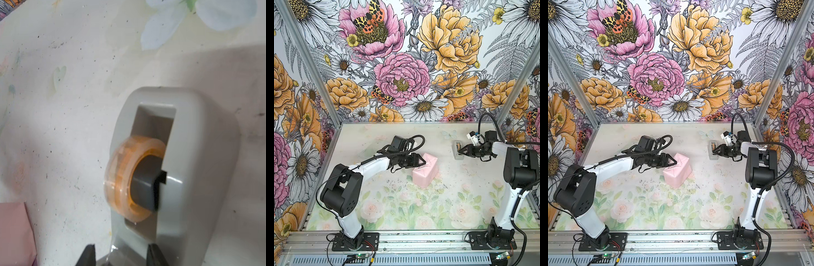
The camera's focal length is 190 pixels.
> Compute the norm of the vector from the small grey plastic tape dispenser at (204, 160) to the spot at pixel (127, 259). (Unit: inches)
About 2.9 in.
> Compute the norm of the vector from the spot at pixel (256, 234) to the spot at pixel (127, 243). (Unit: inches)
About 2.8 in.
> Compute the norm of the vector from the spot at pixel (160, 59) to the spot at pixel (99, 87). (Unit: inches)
About 2.9 in.
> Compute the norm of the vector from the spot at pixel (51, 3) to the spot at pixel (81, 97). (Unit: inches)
About 8.5 in.
